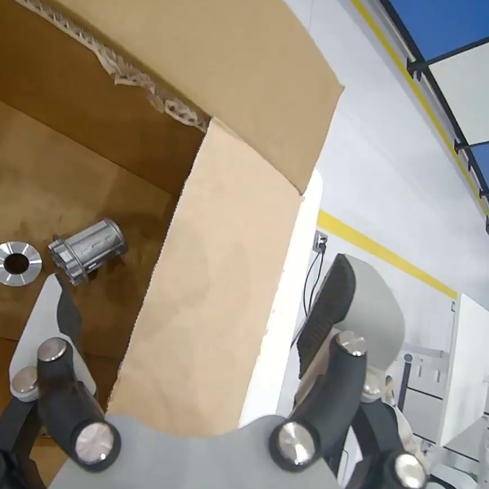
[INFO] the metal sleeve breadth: 4.3 centimetres.
